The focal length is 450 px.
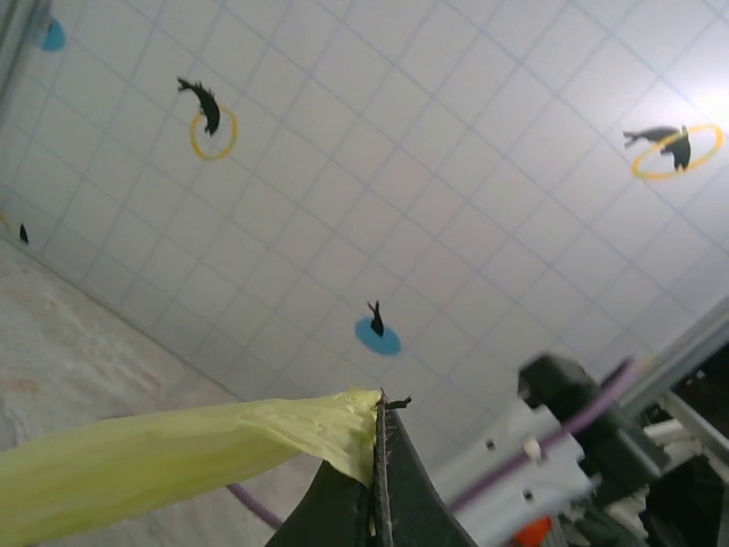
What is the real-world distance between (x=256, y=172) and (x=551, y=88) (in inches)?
16.51

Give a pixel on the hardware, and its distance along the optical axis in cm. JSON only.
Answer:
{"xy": [592, 433], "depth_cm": 26.2}

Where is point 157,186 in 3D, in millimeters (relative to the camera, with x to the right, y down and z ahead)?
(-309, -134, 669)

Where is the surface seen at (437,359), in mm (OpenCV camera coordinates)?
(121, 135, 722)

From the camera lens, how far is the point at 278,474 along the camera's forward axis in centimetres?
61.4

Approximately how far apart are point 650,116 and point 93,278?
860mm

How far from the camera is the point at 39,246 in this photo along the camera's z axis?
2.354 feet

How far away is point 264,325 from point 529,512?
536mm

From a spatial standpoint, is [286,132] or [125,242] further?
[125,242]

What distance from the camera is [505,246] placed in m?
0.65

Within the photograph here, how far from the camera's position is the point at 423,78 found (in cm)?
58.9

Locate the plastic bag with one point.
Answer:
(171, 456)

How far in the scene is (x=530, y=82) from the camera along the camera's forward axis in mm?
581

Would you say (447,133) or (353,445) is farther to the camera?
(447,133)

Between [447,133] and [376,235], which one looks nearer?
[447,133]

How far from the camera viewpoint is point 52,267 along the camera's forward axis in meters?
0.71

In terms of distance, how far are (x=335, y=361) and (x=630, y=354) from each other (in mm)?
466

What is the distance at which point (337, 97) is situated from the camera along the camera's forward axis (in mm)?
607

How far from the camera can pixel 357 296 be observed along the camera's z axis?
2.289ft
